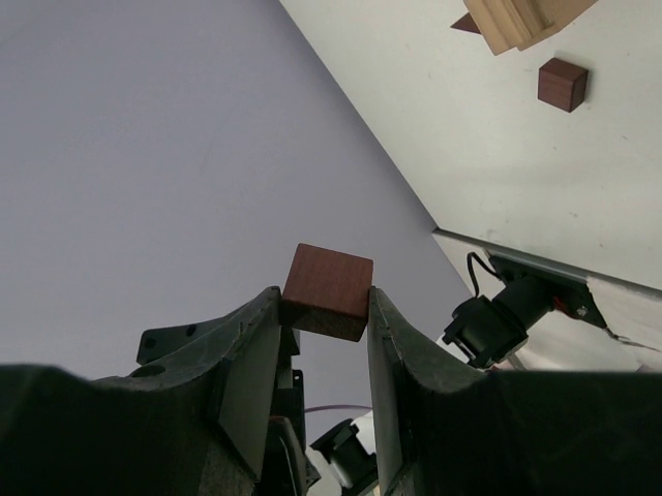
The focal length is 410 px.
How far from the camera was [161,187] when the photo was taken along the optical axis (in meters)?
0.729

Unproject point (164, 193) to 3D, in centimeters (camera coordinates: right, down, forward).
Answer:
(-31.5, -9.4, 73.1)

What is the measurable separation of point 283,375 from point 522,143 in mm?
312

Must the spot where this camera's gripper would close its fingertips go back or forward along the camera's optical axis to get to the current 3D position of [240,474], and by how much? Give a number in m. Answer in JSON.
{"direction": "back", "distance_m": 0.061}

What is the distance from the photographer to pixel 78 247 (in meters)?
0.717

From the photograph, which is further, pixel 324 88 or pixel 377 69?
pixel 324 88

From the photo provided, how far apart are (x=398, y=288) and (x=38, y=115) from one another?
724 millimetres

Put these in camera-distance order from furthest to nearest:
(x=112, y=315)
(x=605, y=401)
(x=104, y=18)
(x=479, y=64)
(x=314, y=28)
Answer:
(x=112, y=315)
(x=104, y=18)
(x=314, y=28)
(x=479, y=64)
(x=605, y=401)

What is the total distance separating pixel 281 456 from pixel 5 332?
30.45 inches

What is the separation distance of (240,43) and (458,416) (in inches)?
31.16

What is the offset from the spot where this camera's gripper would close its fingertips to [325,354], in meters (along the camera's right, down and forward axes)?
(-0.022, 0.193, 0.636)

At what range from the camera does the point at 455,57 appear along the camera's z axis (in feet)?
1.273

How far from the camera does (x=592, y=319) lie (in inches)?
19.96

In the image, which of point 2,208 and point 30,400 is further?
point 2,208

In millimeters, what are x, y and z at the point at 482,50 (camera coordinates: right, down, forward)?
(124, -170, 349)

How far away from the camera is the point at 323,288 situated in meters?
0.142

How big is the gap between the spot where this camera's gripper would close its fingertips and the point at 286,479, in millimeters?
121

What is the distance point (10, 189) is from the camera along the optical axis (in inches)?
26.77

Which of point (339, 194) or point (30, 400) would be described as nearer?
point (30, 400)

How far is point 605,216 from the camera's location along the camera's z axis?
0.364m

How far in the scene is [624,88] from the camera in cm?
26.3

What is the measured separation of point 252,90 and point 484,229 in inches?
18.55

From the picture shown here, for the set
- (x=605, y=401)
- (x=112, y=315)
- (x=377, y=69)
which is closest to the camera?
(x=605, y=401)

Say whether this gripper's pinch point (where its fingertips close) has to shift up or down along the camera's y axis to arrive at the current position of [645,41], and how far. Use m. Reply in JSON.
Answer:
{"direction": "up", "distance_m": 0.137}

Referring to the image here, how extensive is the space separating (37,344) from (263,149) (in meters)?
0.544

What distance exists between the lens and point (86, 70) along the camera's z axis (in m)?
0.674

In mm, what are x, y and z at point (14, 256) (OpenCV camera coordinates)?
(-564, 19, 698)
